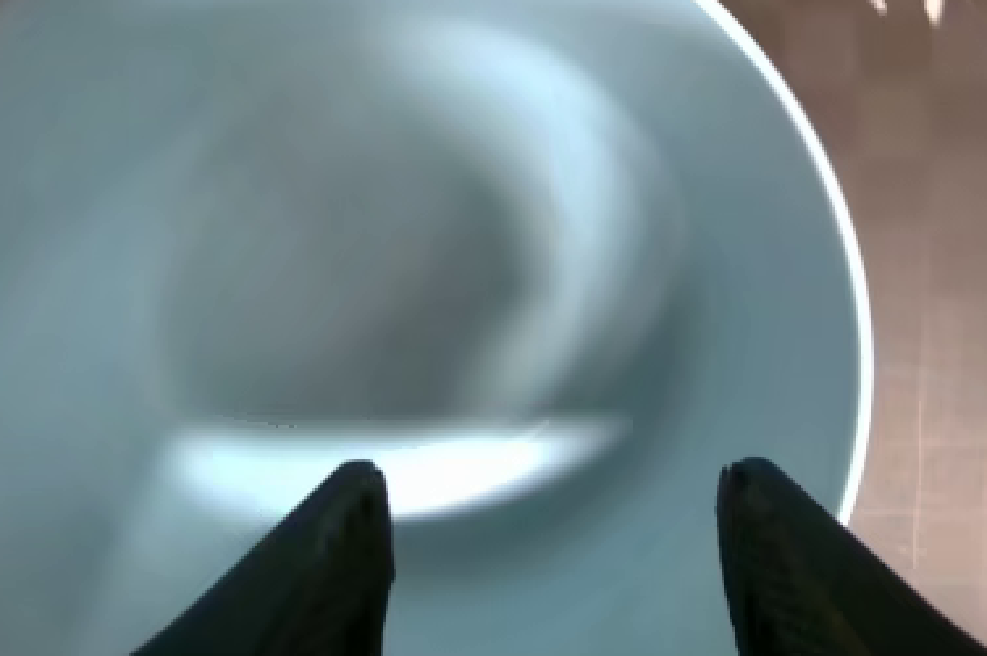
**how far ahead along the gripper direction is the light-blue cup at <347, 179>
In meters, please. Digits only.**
0.057

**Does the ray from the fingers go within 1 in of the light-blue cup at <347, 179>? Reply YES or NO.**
NO

